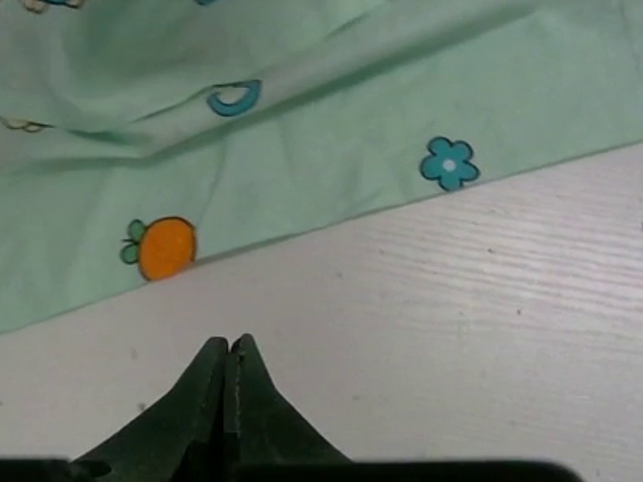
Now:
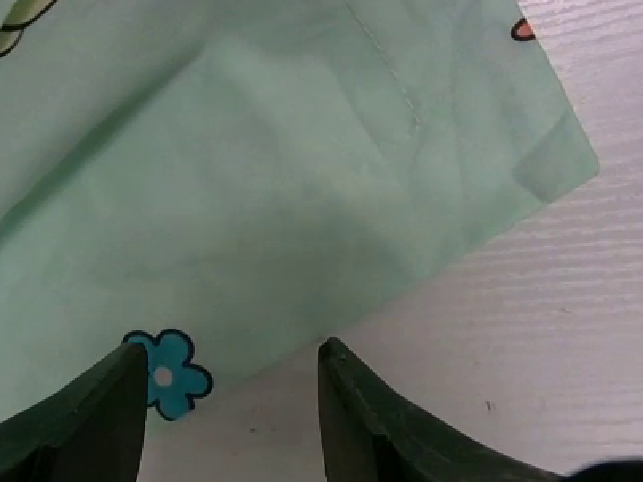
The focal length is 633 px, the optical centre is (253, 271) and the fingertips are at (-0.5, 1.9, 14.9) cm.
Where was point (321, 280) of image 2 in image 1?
[563, 133]
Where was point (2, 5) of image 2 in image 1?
out of view
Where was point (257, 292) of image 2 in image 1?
[522, 132]
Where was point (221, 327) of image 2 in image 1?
[493, 147]
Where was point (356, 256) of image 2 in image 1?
[588, 126]
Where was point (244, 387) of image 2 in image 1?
[497, 181]
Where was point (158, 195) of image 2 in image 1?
[481, 72]
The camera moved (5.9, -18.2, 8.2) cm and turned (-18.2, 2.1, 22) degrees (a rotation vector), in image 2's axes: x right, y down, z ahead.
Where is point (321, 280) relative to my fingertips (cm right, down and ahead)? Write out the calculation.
Same point in image 1: (563, 133)
Lens distortion: small
Corrected for the turn = (563, 133) rotated by (18.2, -2.1, -22) degrees = (457, -218)
Shift in y = -218 - 280 = -498 px
Pixels from centre = -218 - 271 = -489 px
Depth = (focal length · move down - pixels from centre · move ahead) / shift = (633 · (-18.2) - (-489) · 8.2) / (-498) = (-11520.6 - (-4009.8)) / (-498) = -7510.8 / (-498) = 15.1 cm
Right of the camera = (x - centre x) · depth / focal length = (321 - 253) · 15.1 / 633 = 1.6 cm
Down from the camera = (y - centre y) · depth / focal length = (280 - 271) · 15.1 / 633 = 0.2 cm
Offset = (right, down, depth) - fingertips = (1.6, 0.2, 15.1) - (-0.5, 1.9, 14.9) = (2.1, -1.7, 0.2) cm
Between the fingers? maybe
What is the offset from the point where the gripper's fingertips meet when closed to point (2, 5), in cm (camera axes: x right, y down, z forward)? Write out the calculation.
Same point in image 1: out of view, so can't triangulate
Estimated depth ≈ 15.5 cm
Right of the camera = (x - centre x) · depth / focal length = (2 - 253) · 15.5 / 633 = -6.1 cm
Down from the camera = (y - centre y) · depth / focal length = (5 - 271) · 15.5 / 633 = -6.5 cm
Offset = (right, down, depth) - fingertips = (-6.1, -6.5, 15.5) - (-0.5, 1.9, 14.9) = (-5.6, -8.4, 0.6) cm
Between the fingers? no
